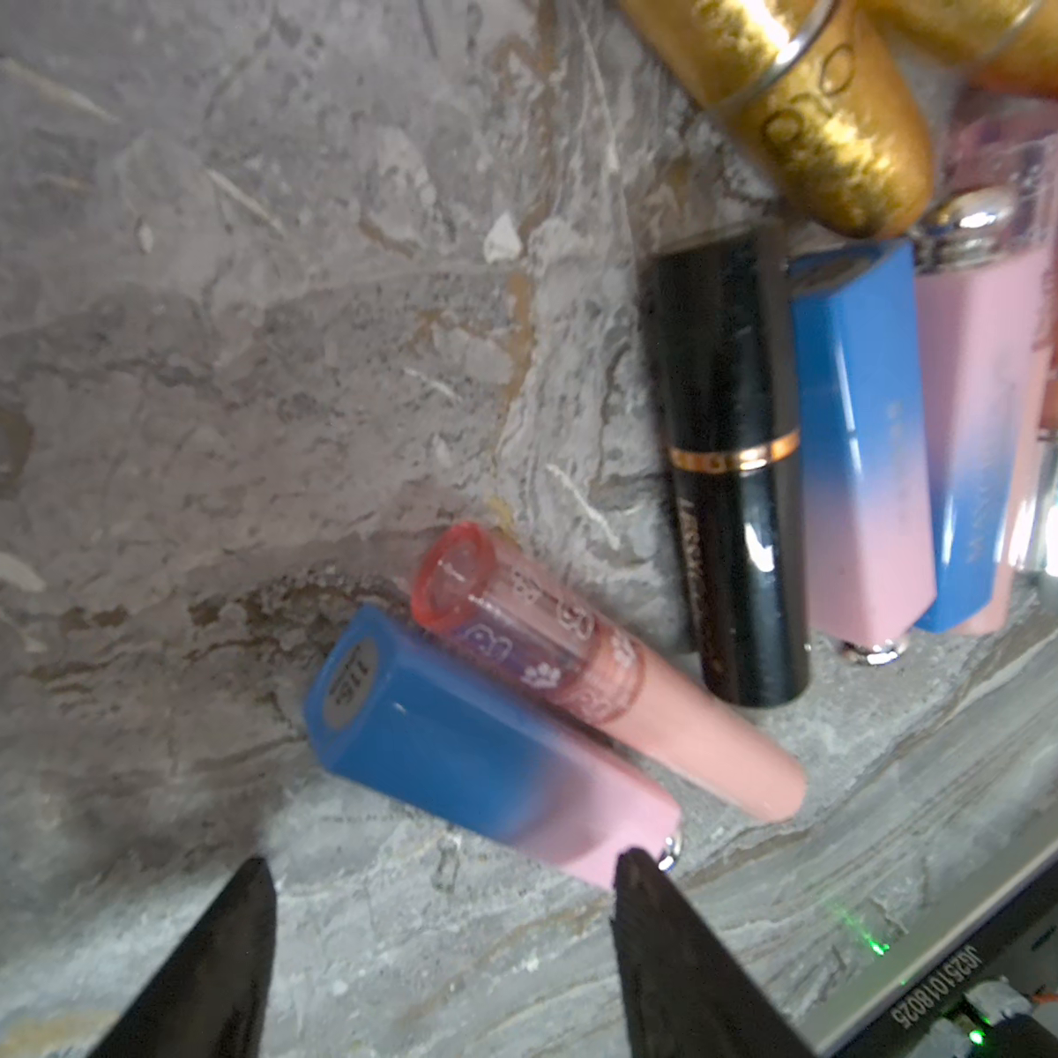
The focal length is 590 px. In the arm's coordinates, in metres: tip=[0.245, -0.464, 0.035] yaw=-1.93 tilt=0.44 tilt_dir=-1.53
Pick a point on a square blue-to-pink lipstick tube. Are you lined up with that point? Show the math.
Square blue-to-pink lipstick tube: pixel (486, 771)
Going straight down, the gripper lands at: (408, 803)
Gap right in the image ≈ 0.006 m
Gap up in the image ≈ 0.017 m
Image right, in the arm's axes = (cos(yaw), sin(yaw)) = (cos(-1.93), sin(-1.93)) = (-0.352, -0.936)
Image up, in the arm's axes = (-sin(yaw), cos(yaw)) = (0.936, -0.352)
Move = gap right × image right + gap up × image up = 0.006 × (-0.352, -0.936) + 0.017 × (0.936, -0.352) = (0.014, -0.012) m
New position = tip + move = (0.245, -0.464) + (0.014, -0.012) = (0.259, -0.476) m
Length of the move = √(0.014² + (-0.012)²) = 0.018 m
Lined up (within 0.02 m)? 0.018 < 0.02, so yes
